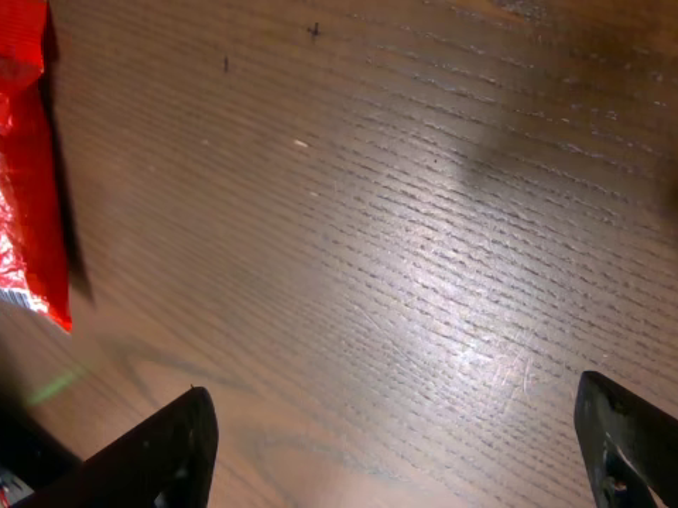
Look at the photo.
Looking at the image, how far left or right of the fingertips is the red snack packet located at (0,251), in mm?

Estimate: 184 mm to the left.

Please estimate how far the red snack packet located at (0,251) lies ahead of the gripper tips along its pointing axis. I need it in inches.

Something like 4.9 in.

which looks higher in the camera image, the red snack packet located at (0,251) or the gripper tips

The red snack packet located at (0,251) is higher in the camera image.

